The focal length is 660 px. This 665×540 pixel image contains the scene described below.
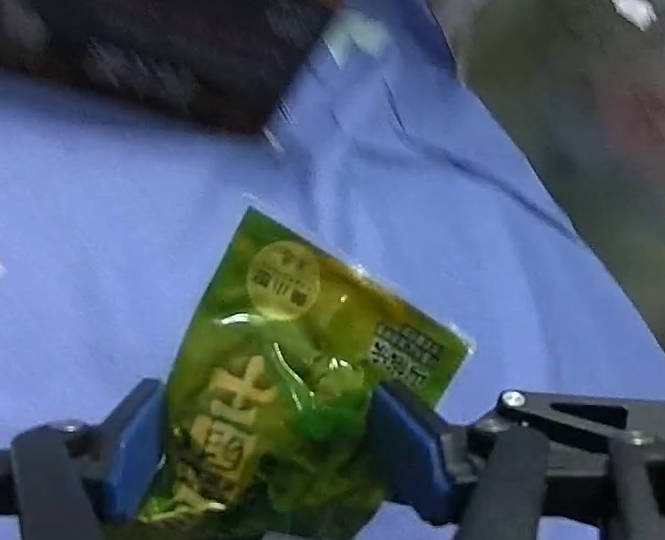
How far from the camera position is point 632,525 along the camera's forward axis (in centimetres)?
7.4

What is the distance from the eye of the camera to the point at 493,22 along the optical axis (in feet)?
2.135

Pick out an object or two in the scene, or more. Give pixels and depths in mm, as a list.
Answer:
- packet (306, 349): 153 mm

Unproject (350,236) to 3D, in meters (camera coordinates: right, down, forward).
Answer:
(0.008, -0.016, 0.305)

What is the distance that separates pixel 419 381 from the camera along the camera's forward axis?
16.2 cm

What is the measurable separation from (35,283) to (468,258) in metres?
0.243

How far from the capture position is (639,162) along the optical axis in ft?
1.887

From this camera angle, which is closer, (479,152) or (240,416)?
(240,416)

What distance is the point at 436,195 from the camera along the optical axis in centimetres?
39.7

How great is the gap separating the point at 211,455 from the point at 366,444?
0.116 ft

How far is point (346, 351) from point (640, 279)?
0.525m

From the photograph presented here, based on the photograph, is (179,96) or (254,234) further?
(179,96)

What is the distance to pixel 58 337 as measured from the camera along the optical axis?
7.11 inches

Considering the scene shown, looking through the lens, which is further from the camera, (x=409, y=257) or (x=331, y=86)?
(x=331, y=86)

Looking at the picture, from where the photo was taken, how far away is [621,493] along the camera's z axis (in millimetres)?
84

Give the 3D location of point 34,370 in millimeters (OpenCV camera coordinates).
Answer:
(-82, 29, 168)

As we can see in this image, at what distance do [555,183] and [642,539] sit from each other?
23.97 inches

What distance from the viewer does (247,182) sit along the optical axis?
0.290m
